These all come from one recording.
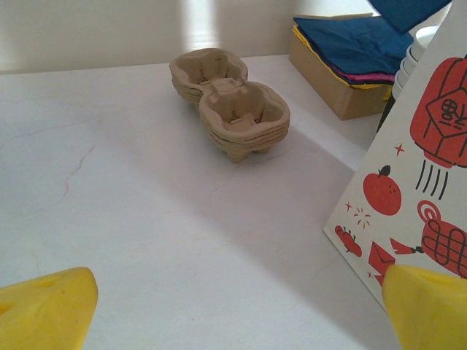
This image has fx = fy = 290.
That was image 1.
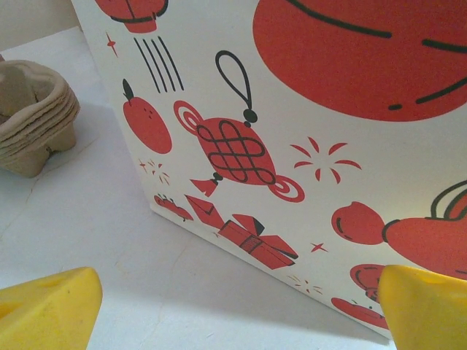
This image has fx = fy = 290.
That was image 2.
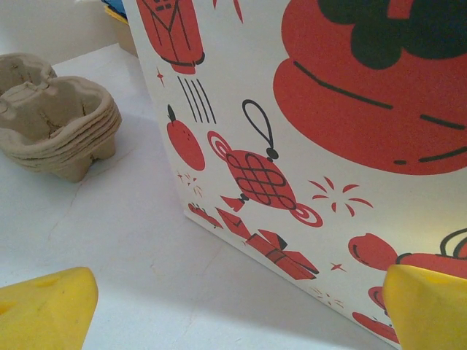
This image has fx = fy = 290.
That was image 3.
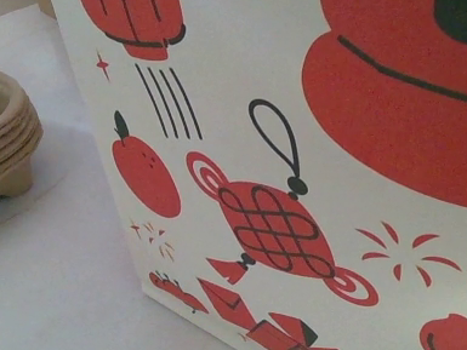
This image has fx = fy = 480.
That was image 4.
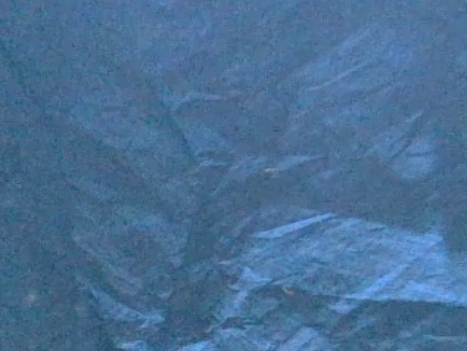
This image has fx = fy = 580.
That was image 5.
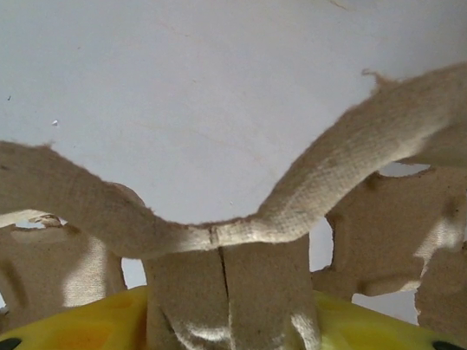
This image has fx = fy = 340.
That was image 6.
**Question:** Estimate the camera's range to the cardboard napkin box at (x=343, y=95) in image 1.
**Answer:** About 43.5 centimetres.

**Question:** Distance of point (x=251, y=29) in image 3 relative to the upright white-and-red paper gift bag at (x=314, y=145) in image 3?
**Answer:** About 4.8 centimetres.

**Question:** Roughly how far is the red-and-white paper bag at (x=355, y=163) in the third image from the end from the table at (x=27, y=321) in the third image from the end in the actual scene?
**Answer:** About 21.9 centimetres.

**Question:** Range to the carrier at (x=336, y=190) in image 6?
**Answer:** About 6.3 centimetres.

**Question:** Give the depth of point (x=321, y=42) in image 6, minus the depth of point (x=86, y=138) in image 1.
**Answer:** -11.4 centimetres.

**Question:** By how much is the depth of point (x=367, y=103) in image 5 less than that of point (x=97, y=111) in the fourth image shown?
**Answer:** 6.4 centimetres.

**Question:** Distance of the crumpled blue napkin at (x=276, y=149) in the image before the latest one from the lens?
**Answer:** About 10.8 centimetres.

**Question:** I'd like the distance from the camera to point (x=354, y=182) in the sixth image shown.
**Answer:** About 6.3 centimetres.

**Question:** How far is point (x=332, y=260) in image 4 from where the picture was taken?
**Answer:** About 13.8 centimetres.

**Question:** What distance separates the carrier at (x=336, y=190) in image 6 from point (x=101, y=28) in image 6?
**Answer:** About 31.3 centimetres.

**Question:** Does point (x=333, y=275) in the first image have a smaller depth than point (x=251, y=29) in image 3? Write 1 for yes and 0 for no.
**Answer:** 0

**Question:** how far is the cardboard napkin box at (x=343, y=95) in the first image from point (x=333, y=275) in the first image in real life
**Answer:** About 27.3 centimetres.

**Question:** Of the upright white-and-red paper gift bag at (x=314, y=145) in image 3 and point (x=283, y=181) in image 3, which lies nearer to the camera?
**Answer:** The upright white-and-red paper gift bag at (x=314, y=145) in image 3.

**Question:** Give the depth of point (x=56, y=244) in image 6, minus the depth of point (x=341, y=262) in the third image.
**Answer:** -5.7 centimetres.

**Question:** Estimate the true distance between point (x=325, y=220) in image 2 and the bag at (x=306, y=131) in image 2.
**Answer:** About 4.9 centimetres.

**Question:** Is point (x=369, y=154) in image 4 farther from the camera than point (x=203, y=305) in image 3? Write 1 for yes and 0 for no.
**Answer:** 0

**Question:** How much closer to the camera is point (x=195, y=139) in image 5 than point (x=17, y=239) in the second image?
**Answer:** 12.4 centimetres.

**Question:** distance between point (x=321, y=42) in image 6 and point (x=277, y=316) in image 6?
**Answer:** About 28.6 centimetres.

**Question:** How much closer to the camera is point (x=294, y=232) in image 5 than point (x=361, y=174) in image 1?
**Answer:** 13.7 centimetres.

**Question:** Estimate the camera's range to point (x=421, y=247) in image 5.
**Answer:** About 10.2 centimetres.

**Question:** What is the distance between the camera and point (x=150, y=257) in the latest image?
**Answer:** About 6.8 centimetres.

